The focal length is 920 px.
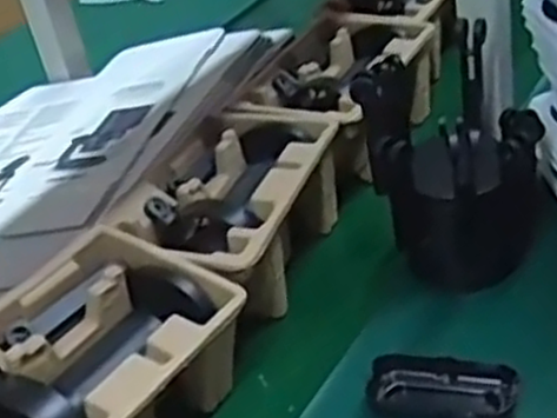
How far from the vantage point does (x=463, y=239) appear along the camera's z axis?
76.8 centimetres

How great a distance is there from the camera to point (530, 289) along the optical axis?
78.9 cm

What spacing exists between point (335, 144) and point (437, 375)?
295mm

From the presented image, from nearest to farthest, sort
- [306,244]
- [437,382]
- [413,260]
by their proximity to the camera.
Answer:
[437,382]
[413,260]
[306,244]

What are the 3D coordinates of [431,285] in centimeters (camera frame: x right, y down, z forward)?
(13.6, 6.8, 80.4)

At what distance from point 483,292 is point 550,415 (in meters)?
0.183

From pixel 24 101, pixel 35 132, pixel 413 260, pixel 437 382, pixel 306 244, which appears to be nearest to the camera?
pixel 437 382

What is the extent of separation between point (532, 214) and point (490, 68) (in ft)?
0.465

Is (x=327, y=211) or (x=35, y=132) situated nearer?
(x=327, y=211)

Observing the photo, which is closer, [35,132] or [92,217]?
[92,217]

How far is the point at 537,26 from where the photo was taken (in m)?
0.771

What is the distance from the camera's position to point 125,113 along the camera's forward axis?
97.9 cm

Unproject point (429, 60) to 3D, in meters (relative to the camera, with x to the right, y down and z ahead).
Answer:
(0.178, -0.176, 1.078)

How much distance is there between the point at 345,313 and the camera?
2.587 feet

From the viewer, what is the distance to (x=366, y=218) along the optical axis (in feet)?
3.039

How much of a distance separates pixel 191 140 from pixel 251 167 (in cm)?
6.5

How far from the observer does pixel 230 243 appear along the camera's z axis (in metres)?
0.743

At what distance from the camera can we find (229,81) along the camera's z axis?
998mm

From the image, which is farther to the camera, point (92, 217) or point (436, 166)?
point (92, 217)

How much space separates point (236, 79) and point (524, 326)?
1.402 feet

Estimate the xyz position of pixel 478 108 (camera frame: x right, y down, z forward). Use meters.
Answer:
(0.178, -0.089, 0.806)

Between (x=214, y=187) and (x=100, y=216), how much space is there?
0.388 feet

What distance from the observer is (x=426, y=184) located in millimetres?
731
